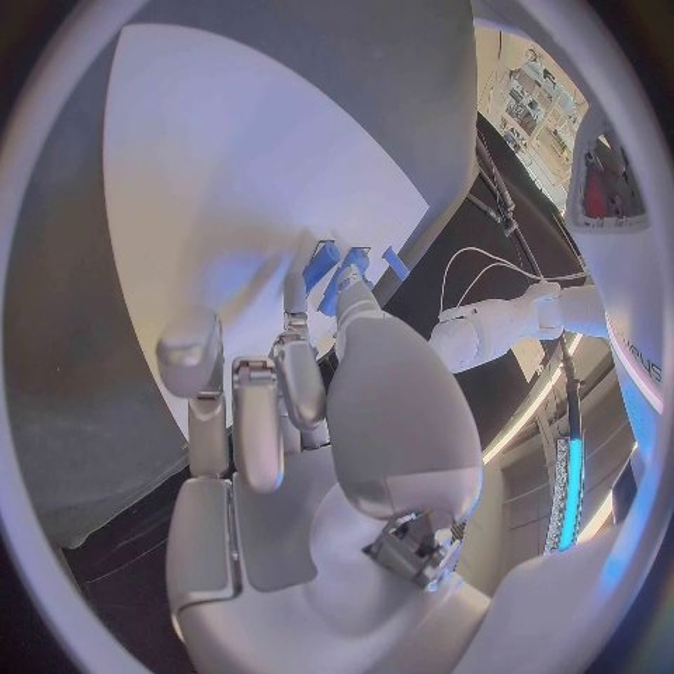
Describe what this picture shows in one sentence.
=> A silvery robot hand reaches towards small blue pieces on a large white panel, with another white robot arm and a room in the background.
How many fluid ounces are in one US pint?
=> There are 16 US fluid ounces in one US pint.
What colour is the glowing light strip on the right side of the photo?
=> The glowing light strip is cyan.
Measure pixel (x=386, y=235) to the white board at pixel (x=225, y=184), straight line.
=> 206mm.
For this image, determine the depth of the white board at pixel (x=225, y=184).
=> 64mm.
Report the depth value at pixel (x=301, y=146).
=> 75mm.
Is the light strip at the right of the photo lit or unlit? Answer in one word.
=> Lit
